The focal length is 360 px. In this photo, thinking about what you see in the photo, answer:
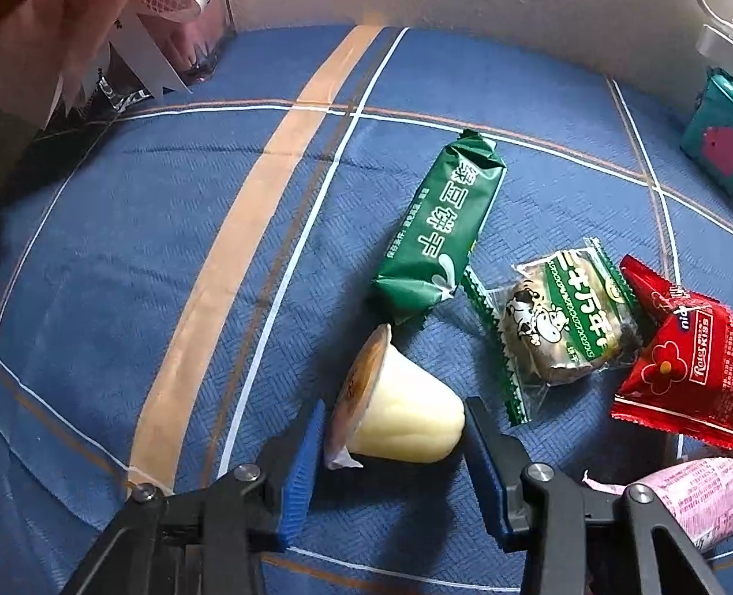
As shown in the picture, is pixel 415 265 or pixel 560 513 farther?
pixel 415 265

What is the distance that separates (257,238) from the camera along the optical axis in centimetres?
16.2

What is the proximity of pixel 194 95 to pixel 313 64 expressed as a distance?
0.10m

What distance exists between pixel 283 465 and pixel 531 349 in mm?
91

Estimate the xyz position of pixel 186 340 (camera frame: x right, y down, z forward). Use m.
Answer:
(-0.080, 0.018, 0.143)

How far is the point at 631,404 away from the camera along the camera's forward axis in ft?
0.31

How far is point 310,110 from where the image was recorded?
203 mm

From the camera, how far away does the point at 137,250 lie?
0.17 metres

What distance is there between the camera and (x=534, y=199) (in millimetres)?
164

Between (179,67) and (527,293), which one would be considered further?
(179,67)

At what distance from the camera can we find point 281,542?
0.06m

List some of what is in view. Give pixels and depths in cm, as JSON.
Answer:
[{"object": "pale yellow plastic pudding cup", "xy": [399, 415], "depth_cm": 9.5}, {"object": "long green biscuit packet", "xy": [437, 225], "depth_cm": 11.2}, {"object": "blue checked cloth", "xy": [102, 265], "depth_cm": 16.4}]

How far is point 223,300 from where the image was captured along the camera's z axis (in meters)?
0.15

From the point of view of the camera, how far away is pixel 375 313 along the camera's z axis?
0.471ft

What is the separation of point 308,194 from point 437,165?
7.6 centimetres

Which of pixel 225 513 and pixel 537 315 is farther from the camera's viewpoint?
pixel 537 315

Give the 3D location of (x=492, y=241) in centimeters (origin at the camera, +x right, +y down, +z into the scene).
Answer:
(5.7, -2.6, 15.4)

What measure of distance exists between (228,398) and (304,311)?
4.8 cm
